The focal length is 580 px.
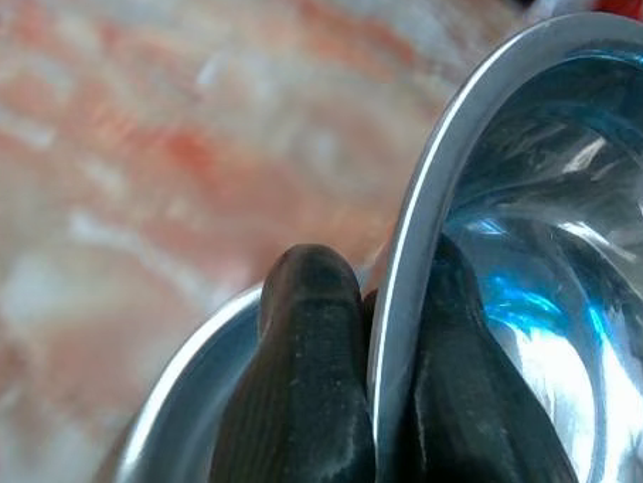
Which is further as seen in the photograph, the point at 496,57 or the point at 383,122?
the point at 383,122

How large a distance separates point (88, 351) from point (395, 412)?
0.474 feet

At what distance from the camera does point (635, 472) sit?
6.33 inches

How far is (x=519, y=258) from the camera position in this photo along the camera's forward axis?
0.15 metres

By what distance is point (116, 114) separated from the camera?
0.841 feet

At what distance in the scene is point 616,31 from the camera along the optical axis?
11.0 centimetres

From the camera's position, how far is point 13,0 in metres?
0.27

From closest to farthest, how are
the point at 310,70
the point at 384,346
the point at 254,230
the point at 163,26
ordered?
the point at 384,346
the point at 254,230
the point at 163,26
the point at 310,70

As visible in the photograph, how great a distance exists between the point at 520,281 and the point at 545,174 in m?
0.03

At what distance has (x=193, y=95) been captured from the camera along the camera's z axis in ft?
0.96

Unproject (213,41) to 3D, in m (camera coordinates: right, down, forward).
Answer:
(-0.062, -0.115, 0.334)

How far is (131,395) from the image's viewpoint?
0.587 feet

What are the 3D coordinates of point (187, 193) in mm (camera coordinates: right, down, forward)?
(-57, -20, 248)

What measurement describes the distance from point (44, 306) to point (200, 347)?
0.167 ft

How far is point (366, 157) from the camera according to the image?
0.34 metres

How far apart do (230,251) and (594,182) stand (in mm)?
142

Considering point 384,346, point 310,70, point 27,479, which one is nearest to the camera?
point 384,346

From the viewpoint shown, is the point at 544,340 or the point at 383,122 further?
the point at 383,122

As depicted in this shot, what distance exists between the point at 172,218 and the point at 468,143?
17.5 centimetres

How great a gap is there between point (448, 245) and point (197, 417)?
119 mm

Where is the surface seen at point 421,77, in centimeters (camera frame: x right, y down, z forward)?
(7.8, -12.9, 45.7)

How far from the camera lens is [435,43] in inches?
20.73

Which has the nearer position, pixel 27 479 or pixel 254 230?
pixel 27 479
